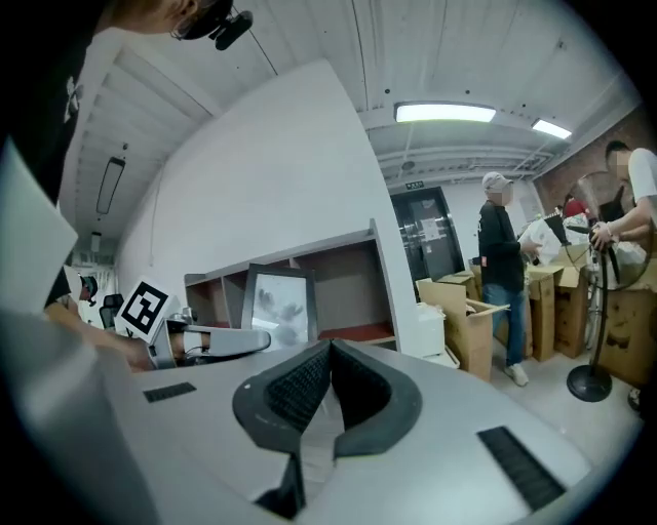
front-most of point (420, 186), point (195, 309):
Point (195, 309).
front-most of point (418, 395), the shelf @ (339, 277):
Point (418, 395).
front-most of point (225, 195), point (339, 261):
Point (339, 261).
